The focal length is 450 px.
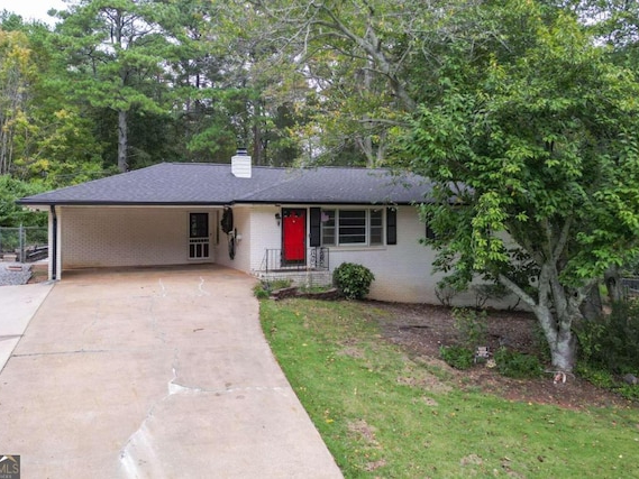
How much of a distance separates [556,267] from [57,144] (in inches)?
946

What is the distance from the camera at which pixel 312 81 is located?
16687mm

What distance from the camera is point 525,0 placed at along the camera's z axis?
7.61 meters

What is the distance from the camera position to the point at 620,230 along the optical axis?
20.5 feet

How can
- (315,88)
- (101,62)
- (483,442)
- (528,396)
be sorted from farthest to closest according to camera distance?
(101,62), (315,88), (528,396), (483,442)

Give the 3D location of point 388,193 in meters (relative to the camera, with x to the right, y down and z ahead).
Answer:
(2.08, -1.40, 13.88)

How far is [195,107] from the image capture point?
92.0ft

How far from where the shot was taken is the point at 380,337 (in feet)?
28.0

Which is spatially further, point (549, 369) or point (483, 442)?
point (549, 369)

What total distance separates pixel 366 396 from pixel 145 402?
8.47 ft

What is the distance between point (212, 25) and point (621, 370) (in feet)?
36.6

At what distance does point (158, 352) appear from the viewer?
6534mm

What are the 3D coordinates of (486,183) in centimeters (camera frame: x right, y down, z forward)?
(242, -81, 665)

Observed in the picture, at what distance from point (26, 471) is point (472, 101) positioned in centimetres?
687

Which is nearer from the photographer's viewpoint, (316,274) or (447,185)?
(447,185)

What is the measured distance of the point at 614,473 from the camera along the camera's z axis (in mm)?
4404

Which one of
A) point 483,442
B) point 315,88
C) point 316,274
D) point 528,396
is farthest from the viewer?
point 315,88

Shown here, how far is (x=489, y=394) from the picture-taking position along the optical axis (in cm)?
629

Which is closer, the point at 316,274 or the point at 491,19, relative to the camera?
the point at 491,19

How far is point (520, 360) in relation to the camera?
23.7ft

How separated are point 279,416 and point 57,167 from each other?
23.0 meters

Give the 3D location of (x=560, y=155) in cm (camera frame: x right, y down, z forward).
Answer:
(351, -123, 670)

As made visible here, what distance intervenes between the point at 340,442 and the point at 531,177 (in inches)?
182
